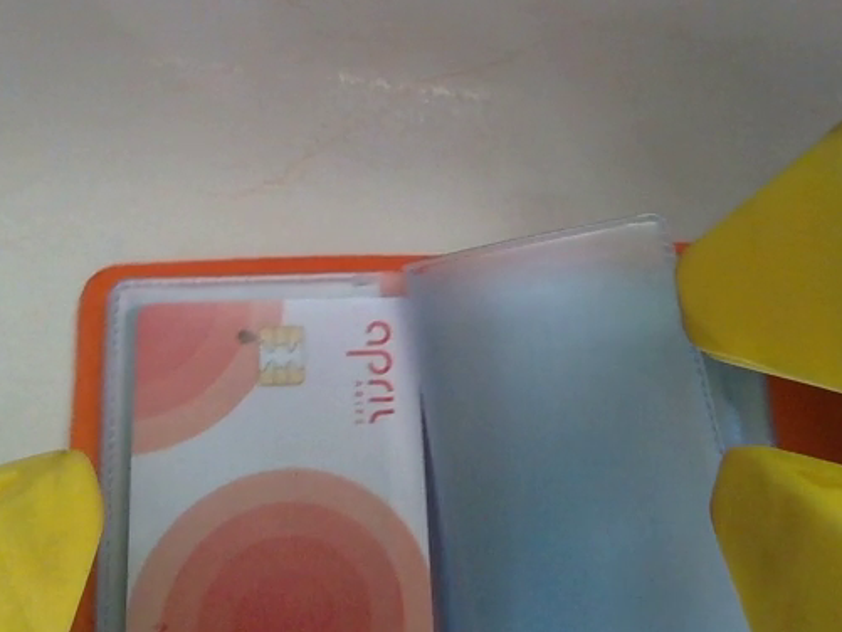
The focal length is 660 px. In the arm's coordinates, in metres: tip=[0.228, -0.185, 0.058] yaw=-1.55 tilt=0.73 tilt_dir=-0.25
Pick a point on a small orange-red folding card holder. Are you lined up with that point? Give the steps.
Small orange-red folding card holder: pixel (259, 268)
Where the gripper would land if lowered vertically: (358, 463)
Offset right in the picture: about -0.020 m
Offset up in the picture: about 0.039 m
Picture right, in the arm's axes = (cos(yaw), sin(yaw)) = (cos(-1.55), sin(-1.55)) = (0.021, -1.000)
Picture up, in the arm's axes = (-sin(yaw), cos(yaw)) = (1.000, 0.021)
Move = offset right * picture right + offset up * picture up = -0.020 * (0.021, -1.000) + 0.039 * (1.000, 0.021) = (0.039, 0.021) m
Goal = tip + move = (0.228, -0.185) + (0.039, 0.021) = (0.267, -0.164) m
Distance to move = sqrt(0.039^2 + 0.021^2) = 0.044 m
Lined up (within 0.02 m)? 0.044 >= 0.02, so no
